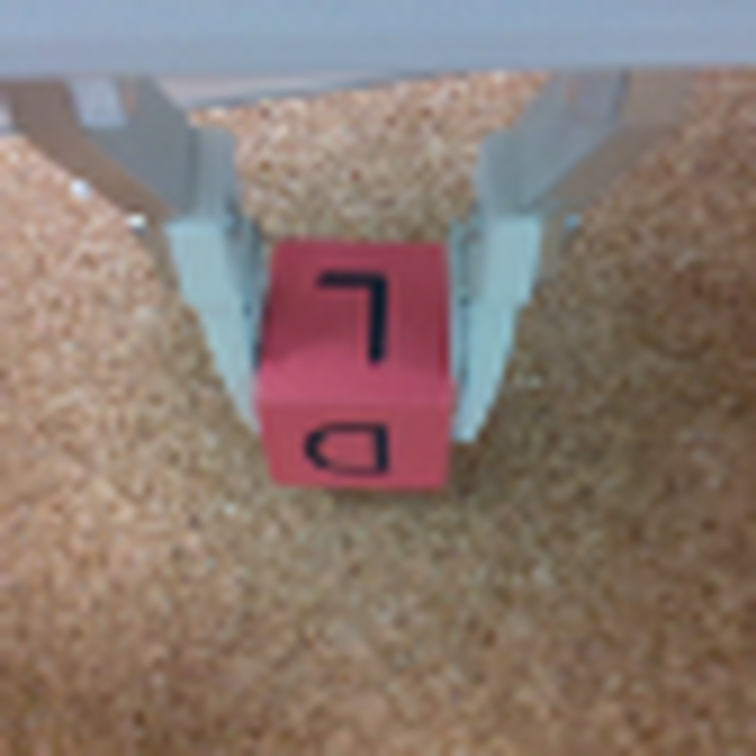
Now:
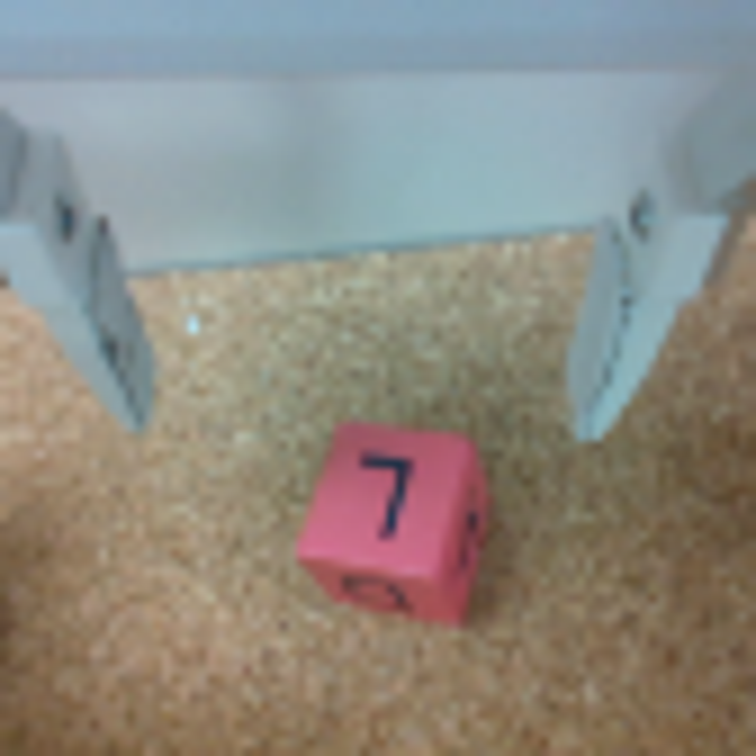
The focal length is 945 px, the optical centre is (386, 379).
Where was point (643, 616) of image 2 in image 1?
[599, 489]
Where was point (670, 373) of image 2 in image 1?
[627, 218]
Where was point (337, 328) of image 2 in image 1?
[248, 186]
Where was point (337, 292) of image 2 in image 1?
[246, 145]
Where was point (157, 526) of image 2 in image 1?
[46, 415]
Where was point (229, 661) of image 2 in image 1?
[134, 563]
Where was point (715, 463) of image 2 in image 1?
[679, 316]
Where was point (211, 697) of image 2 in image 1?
[113, 605]
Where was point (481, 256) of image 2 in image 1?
[410, 99]
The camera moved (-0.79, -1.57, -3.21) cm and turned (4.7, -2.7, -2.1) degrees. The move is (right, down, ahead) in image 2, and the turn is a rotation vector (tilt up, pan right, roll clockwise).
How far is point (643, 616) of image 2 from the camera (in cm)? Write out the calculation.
In image 1: (599, 489)
Lens distortion: small
Without the rotation = (599, 489) rotated by (-4.7, 2.7, 2.1) degrees = (644, 579)
Disparity in y = 579 − 616 = -37 px
Pixels from centre = 579 − 379 = 200 px
Depth = (focal length × move down − pixels from centre × move ahead) / disparity = (945 × (-1.57) − 200 × (-3.21)) / (-37) = (-1483.65 − (-642)) / (-37) = -841.65 / (-37) = 22.7 cm
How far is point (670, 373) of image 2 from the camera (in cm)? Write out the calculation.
In image 1: (627, 218)
Lens distortion: small
Without the rotation = (627, 218) rotated by (-4.7, 2.7, 2.1) degrees = (677, 305)
Disparity in y = 305 − 373 = -68 px
Pixels from centre = 305 − 379 = -74 px
Depth = (focal length × move down − pixels from centre × move ahead) / disparity = (945 × (-1.57) − (-74) × (-3.21)) / (-68) = (-1483.65 − 237.54) / (-68) = -1721.19 / (-68) = 25.3 cm
